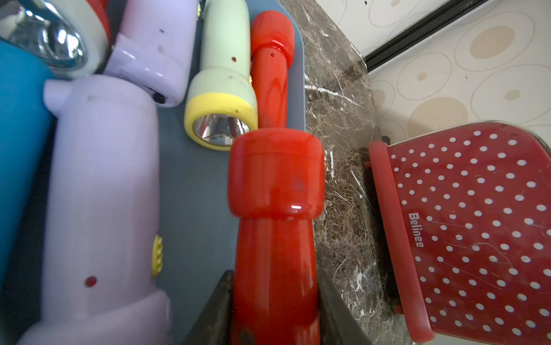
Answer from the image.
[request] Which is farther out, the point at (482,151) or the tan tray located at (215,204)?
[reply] I can't find the tan tray in this picture.
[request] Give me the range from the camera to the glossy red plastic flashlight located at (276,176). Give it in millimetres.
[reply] Maybe 73 mm.
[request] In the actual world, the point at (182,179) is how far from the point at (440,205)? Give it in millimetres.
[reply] About 312 mm.
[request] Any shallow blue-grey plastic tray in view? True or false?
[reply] True
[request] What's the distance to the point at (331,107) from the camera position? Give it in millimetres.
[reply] Estimated at 305 mm.
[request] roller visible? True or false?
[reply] False
